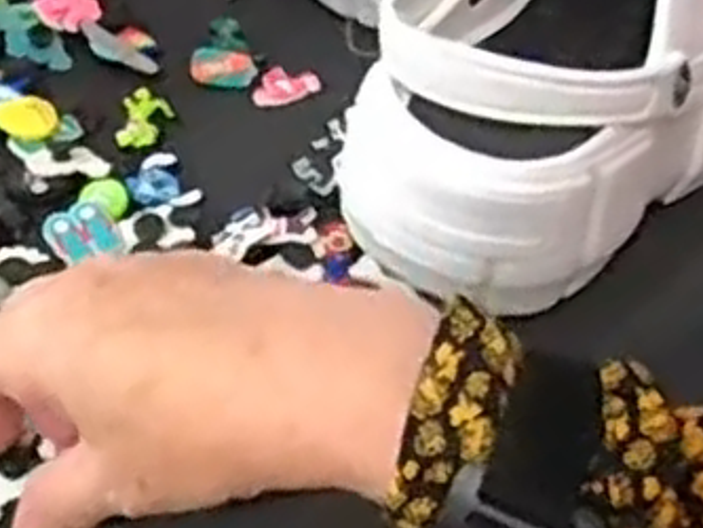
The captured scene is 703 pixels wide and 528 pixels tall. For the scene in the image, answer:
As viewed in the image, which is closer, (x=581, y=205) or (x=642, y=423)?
(x=642, y=423)

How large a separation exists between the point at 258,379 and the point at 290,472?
23 mm

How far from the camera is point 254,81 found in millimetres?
555

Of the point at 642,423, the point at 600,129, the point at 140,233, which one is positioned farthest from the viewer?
the point at 140,233

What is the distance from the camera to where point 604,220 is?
43.9 centimetres

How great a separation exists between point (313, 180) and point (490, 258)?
10.8 cm

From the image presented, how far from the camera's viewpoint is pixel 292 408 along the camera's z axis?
313mm

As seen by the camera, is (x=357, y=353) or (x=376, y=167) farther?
(x=376, y=167)

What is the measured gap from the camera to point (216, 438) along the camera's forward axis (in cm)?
31.5

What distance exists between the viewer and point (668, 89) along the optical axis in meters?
0.437

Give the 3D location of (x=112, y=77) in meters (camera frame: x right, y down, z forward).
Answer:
(-0.101, -0.079, 0.546)

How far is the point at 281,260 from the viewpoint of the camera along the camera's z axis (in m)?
0.473

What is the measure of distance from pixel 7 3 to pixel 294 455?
1.083ft

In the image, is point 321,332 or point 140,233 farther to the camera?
point 140,233

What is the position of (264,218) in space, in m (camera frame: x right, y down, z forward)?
(-0.032, -0.017, 0.478)

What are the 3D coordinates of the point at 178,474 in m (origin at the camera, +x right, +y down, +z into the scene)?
(-0.042, 0.051, 0.321)

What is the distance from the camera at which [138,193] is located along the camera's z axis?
0.485 metres

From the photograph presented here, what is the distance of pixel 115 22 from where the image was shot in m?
0.567

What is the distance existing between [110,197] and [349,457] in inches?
7.99

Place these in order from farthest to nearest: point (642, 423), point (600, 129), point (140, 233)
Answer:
point (140, 233), point (600, 129), point (642, 423)

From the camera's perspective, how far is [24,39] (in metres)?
0.552

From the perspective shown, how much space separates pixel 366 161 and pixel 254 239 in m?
0.054

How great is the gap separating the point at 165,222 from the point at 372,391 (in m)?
0.185
